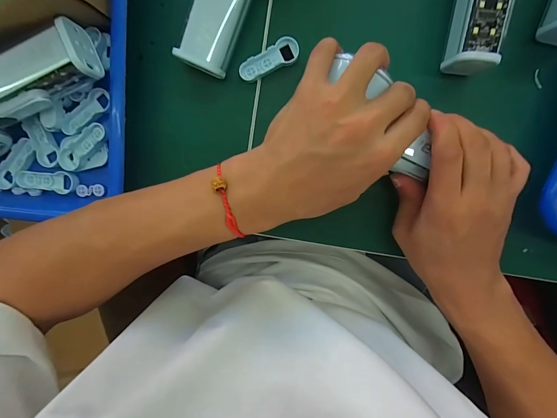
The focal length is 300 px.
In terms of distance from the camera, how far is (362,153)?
0.554 ft

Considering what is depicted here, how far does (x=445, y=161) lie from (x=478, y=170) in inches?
0.91

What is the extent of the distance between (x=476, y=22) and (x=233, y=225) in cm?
21.4

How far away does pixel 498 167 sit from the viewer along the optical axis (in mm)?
200

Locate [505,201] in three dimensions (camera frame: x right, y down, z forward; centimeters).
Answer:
(15.5, -0.5, 20.3)

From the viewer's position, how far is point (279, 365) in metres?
0.184

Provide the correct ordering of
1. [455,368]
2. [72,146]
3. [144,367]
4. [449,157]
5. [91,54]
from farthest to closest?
[455,368] > [72,146] > [91,54] > [449,157] > [144,367]

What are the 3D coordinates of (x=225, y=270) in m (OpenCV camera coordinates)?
(-0.061, 0.070, 0.339)

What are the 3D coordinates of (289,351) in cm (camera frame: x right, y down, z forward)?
(0.7, 9.3, 19.4)

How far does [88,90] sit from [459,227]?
0.299 m

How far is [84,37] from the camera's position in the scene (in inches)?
8.56

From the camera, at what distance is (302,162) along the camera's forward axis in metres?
0.175

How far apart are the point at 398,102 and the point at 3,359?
0.854 ft

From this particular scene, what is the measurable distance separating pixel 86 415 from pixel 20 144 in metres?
0.229

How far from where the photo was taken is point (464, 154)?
0.644ft

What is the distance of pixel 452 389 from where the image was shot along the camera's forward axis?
0.210 m

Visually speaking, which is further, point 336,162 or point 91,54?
point 91,54

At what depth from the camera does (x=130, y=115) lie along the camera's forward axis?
0.759ft

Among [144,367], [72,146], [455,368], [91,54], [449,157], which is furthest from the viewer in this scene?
[455,368]

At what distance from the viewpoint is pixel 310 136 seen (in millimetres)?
173

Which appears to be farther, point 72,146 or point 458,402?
point 72,146

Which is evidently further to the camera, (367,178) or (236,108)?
(236,108)

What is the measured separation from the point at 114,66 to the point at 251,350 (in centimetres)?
22.4
